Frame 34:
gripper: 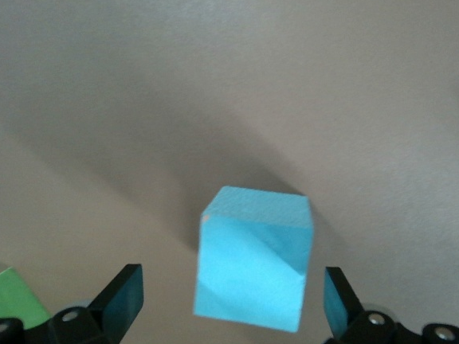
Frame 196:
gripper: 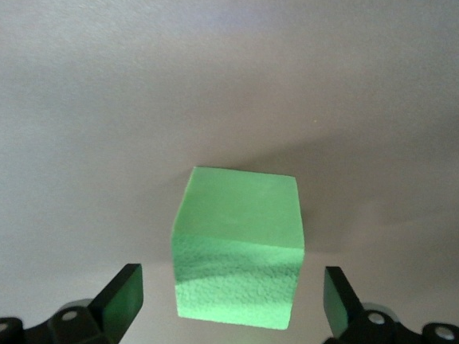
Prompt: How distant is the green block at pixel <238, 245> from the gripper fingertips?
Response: 0.046 m.

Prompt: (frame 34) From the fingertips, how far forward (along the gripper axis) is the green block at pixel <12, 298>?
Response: 0.072 m.

